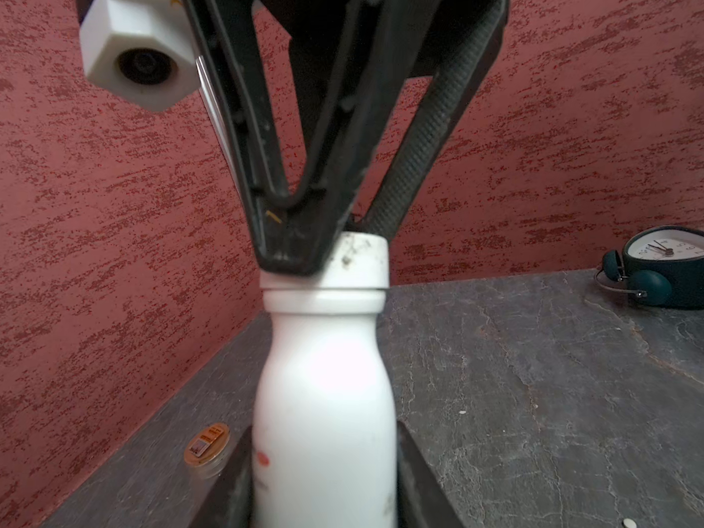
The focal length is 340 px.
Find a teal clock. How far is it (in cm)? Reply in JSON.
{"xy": [673, 262], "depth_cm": 34.9}
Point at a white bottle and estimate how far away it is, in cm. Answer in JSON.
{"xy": [325, 421], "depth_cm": 6.7}
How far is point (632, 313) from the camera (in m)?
0.38
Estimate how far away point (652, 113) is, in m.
0.44
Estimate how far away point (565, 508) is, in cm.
23.7
